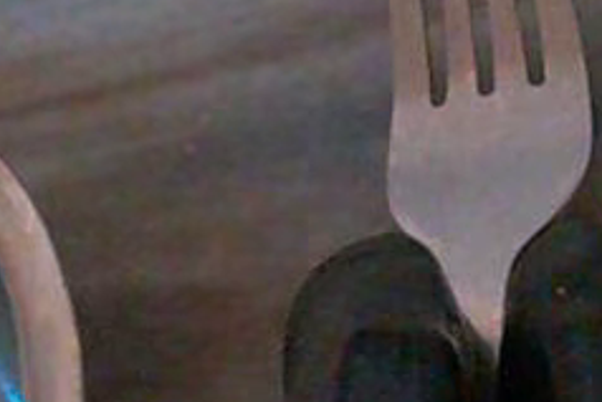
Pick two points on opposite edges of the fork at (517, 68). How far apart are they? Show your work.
True size ≈ 2.2 cm
Edges: (394, 70), (584, 68)
Size in pixels = √((584 - 394)² + (70 - 68)²) = 190 px
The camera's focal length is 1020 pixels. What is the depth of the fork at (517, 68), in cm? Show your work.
Depth = focal length × true size / size in pixels = 1020 × 2.2 / 190 = 11.8 cm
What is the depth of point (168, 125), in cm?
12.6
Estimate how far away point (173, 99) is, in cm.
12.8
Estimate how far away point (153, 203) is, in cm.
12.1
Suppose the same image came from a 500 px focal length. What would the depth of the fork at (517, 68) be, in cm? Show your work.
Depth = focal length × true size / size in pixels = 500 × 2.2 / 190 = 5.8 cm
